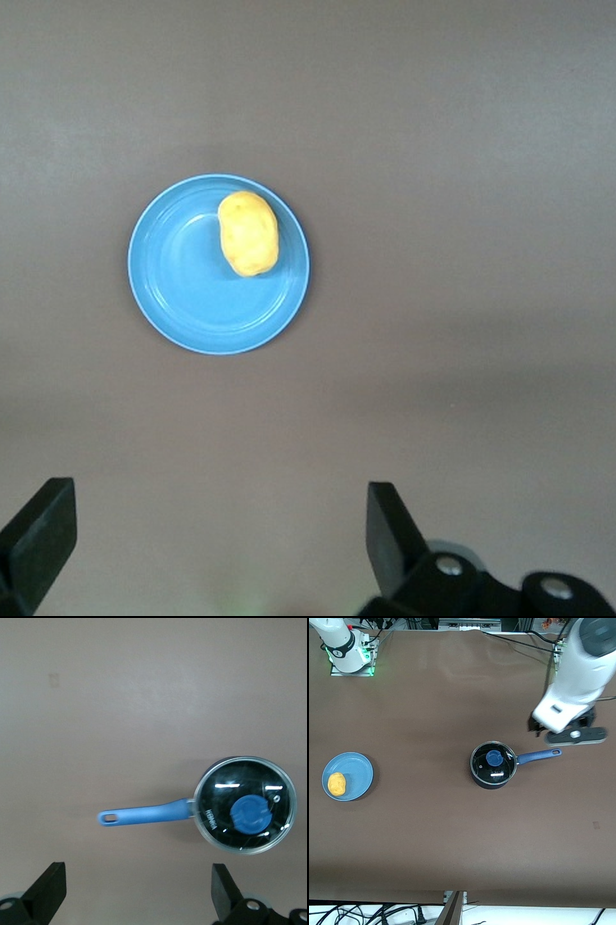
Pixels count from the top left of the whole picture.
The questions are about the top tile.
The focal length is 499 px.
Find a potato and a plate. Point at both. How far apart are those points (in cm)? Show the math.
Potato: pixel (249, 234), depth ≈ 50.8 cm
Plate: pixel (203, 295), depth ≈ 57.2 cm
Offset across the image ≈ 8.2 cm
Depth offset = 57.2 − 50.8 = 6.4 cm
Straight-line distance = √(offset across the image² + depth offset²) = √(8.2² + 6.4²) = 10.4 cm
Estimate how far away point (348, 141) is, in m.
0.538
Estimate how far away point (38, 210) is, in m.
0.565
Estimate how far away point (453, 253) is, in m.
0.556
